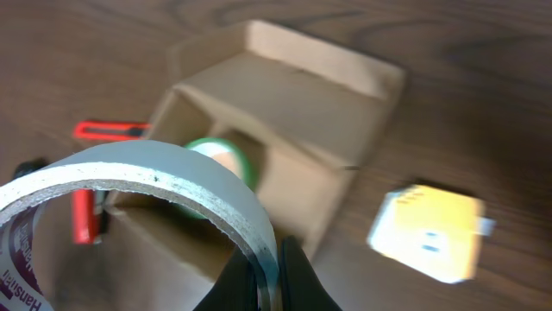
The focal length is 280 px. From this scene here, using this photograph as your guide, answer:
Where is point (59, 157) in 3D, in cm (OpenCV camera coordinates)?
(-32.5, 0.5, 42.0)

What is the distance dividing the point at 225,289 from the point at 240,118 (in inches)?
8.68

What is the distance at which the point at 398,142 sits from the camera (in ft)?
1.051

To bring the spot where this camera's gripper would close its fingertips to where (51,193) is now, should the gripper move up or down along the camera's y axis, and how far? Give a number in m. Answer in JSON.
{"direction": "up", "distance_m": 0.025}

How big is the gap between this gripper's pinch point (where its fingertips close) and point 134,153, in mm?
55

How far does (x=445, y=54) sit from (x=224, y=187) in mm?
353

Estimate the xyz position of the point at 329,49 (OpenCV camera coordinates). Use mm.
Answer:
(71, -133, 355)

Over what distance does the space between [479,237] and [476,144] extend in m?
0.097

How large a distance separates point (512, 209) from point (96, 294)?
0.498m

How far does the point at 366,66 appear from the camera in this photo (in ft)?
1.128

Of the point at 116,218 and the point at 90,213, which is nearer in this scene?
the point at 90,213

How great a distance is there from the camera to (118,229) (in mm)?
374

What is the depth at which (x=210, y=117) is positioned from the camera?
0.356 meters

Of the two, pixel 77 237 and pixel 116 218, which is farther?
pixel 116 218

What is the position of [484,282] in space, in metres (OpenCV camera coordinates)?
(0.209, 0.127, 0.275)

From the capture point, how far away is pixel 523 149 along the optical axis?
291 millimetres

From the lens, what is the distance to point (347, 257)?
1.006 ft

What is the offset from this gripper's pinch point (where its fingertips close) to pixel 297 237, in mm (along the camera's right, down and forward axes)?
(28, 60, 227)

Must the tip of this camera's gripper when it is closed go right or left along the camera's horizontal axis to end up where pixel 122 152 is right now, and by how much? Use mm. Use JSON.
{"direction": "left", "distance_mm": 40}

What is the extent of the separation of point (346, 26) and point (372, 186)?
209 millimetres

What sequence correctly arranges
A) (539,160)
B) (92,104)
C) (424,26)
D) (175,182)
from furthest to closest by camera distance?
(92,104) → (424,26) → (539,160) → (175,182)

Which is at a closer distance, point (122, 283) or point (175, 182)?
point (175, 182)

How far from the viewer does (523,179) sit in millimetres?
286

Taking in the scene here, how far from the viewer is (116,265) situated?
14.30 inches

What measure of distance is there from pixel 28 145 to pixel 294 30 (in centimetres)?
44.6

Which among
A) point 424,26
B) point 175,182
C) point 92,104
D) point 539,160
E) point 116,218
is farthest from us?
point 92,104

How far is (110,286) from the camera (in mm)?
359
